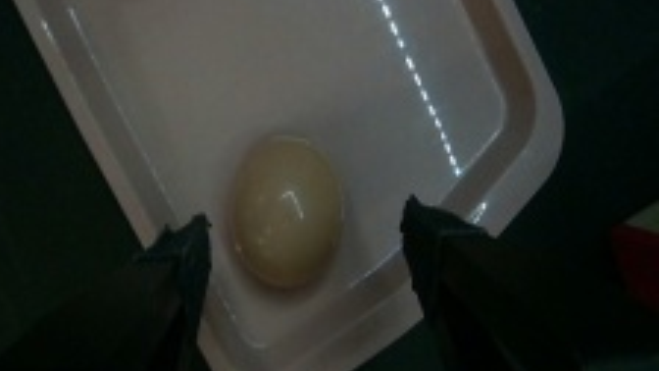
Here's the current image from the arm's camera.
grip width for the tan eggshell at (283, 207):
3.9 cm.
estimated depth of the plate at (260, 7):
18.3 cm.
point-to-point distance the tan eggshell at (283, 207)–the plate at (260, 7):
6.3 cm.
